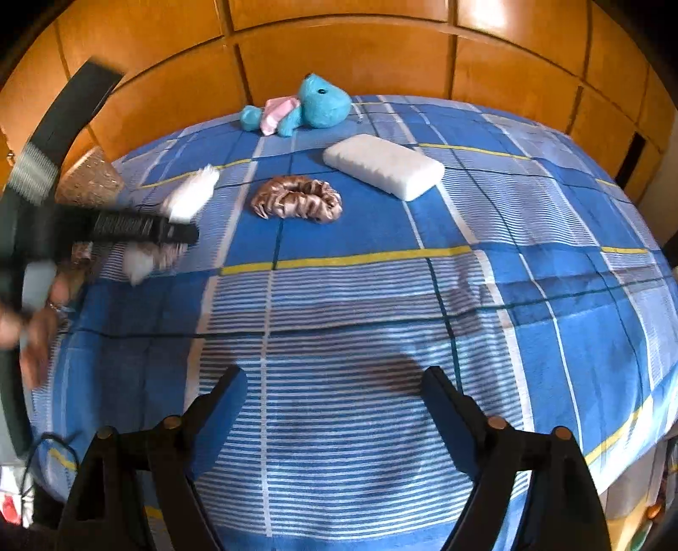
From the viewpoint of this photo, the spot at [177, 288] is 158 mm away.
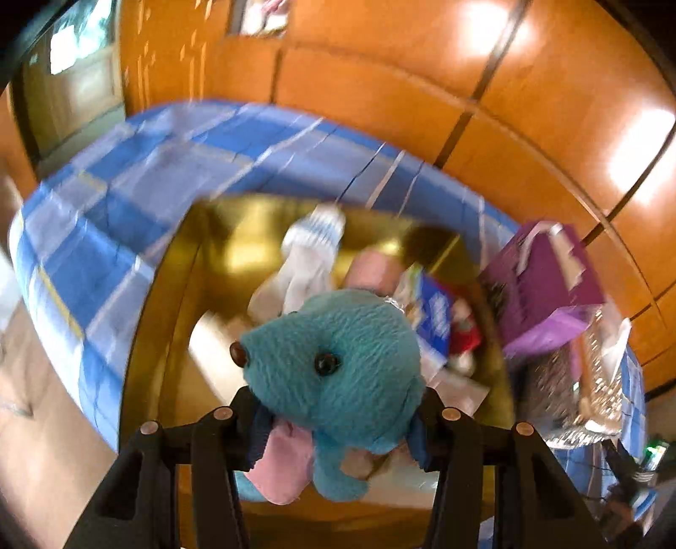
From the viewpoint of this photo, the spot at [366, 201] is 322 mm away.
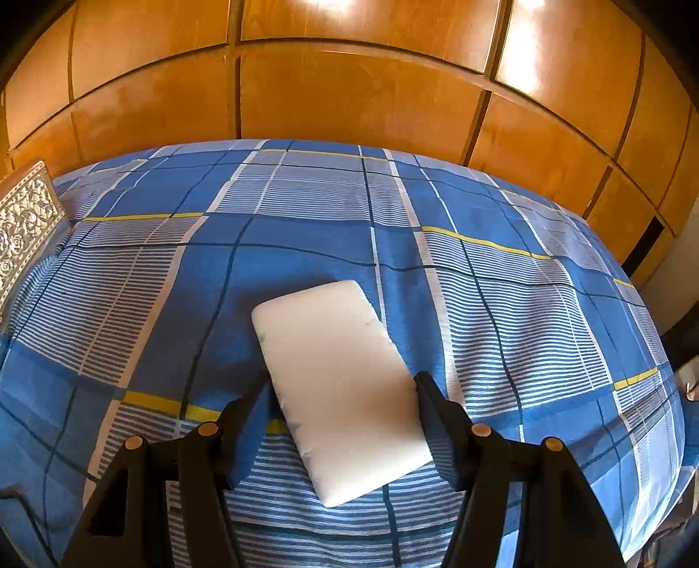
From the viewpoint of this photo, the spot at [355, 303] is 132 mm away.
